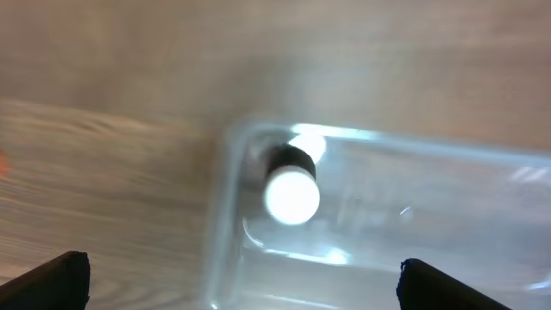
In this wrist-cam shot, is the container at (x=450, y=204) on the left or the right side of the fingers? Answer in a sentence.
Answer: It's right for the container at (x=450, y=204).
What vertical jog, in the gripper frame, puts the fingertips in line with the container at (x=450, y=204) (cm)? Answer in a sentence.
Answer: You'd move 8.5 cm down.
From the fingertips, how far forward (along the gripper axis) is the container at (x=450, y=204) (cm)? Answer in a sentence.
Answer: That'd be 15.6 cm.
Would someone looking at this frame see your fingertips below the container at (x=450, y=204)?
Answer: Yes.
